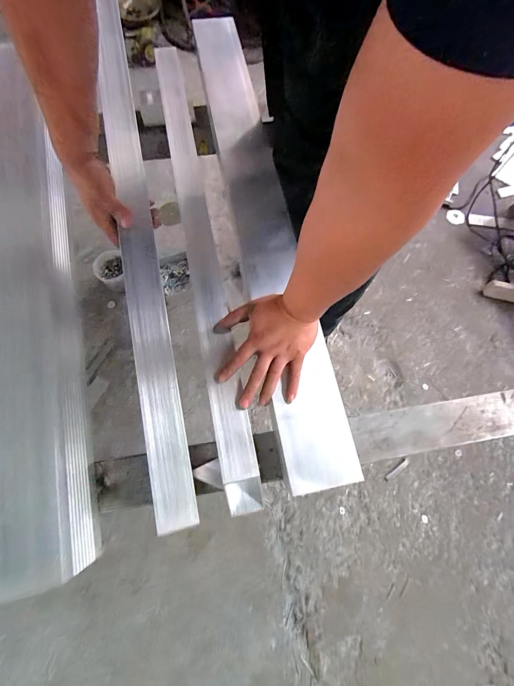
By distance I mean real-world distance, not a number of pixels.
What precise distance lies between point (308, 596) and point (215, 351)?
79.5cm

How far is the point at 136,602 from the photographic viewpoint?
0.788 meters

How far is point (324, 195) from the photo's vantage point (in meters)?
0.252

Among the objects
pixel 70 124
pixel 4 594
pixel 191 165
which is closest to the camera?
pixel 4 594

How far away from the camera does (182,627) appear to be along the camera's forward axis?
0.785m

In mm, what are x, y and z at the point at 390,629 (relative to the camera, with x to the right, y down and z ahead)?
(361, 776, 793)

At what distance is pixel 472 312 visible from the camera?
1087mm

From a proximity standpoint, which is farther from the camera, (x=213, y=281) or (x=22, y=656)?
(x=22, y=656)

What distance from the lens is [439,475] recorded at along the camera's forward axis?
91.2 centimetres

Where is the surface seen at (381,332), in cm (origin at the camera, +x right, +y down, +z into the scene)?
(45.1, -3.6, 106.0)

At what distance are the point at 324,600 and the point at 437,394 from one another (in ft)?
2.341

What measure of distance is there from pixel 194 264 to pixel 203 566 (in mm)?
835

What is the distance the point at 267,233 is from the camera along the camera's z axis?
20.72 inches

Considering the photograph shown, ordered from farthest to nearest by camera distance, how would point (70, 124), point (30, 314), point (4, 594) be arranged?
point (30, 314) > point (70, 124) > point (4, 594)

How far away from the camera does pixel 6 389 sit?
0.406 m

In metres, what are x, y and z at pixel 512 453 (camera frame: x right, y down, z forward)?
(0.817, 0.353, 0.938)

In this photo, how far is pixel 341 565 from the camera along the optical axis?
2.719 feet

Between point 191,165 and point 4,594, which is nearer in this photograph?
point 4,594

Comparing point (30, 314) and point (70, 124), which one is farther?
point (30, 314)

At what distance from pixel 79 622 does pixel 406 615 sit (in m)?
0.867

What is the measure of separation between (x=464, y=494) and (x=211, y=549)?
780mm

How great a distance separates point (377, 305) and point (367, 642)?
1000 mm

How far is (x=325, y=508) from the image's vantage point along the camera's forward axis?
2.856 feet
